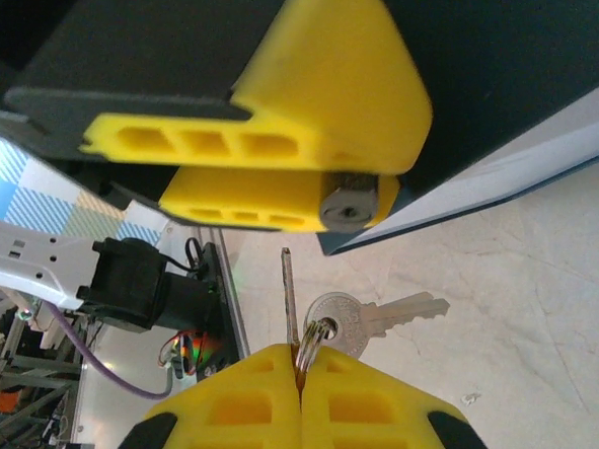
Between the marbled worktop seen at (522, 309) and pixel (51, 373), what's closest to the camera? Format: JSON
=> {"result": "marbled worktop seen at (522, 309)"}
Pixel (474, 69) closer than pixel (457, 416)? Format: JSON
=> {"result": false}
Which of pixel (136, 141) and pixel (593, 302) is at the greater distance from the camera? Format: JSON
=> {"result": "pixel (593, 302)"}
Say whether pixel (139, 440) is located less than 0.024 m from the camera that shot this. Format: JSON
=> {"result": false}
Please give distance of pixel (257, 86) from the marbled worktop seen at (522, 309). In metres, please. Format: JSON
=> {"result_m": 0.201}
